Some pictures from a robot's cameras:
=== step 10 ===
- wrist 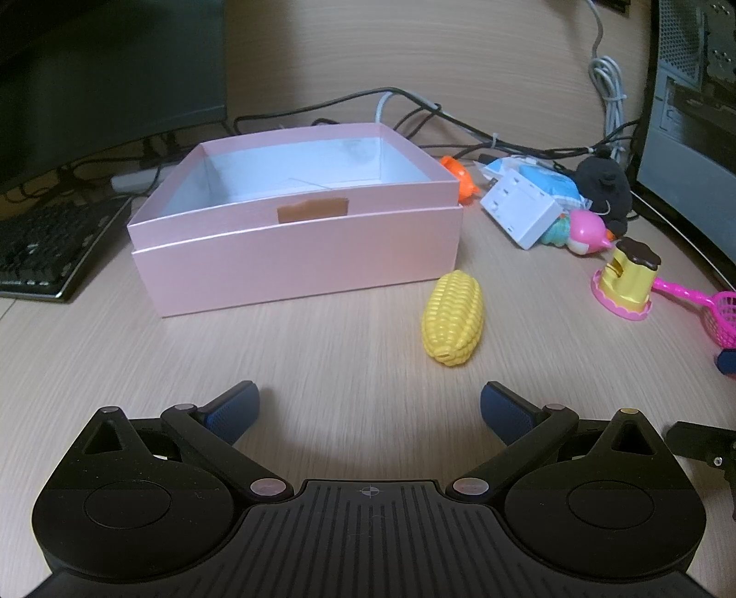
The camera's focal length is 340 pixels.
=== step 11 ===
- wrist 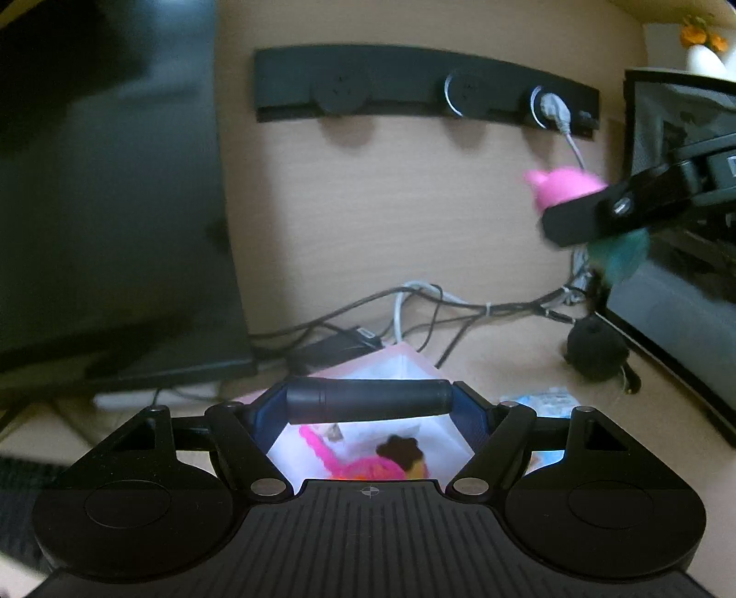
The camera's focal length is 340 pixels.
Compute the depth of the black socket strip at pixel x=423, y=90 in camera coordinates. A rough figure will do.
Around 33 centimetres
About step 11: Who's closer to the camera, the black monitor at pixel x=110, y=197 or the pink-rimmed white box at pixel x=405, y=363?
The black monitor
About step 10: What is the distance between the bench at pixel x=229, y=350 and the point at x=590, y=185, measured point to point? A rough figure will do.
Around 35 centimetres
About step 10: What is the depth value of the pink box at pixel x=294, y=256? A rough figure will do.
Around 19 centimetres
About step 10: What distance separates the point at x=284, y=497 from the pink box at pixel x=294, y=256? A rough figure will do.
Around 15 centimetres
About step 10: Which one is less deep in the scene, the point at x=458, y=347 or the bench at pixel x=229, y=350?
The point at x=458, y=347
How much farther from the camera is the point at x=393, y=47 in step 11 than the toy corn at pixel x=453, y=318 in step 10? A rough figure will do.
15 centimetres
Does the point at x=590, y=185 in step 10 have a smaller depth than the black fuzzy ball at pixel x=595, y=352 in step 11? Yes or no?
Yes
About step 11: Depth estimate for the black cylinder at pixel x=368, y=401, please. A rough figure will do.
Around 14 centimetres
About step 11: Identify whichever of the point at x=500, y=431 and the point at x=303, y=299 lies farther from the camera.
The point at x=303, y=299
